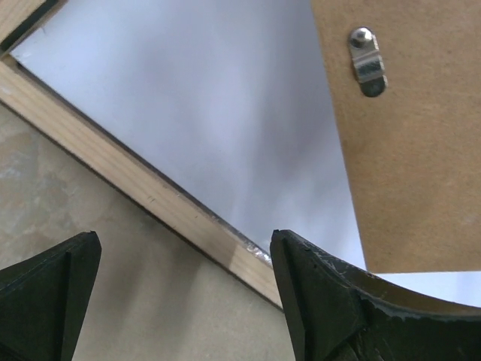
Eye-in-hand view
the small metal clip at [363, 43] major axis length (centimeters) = 2.3
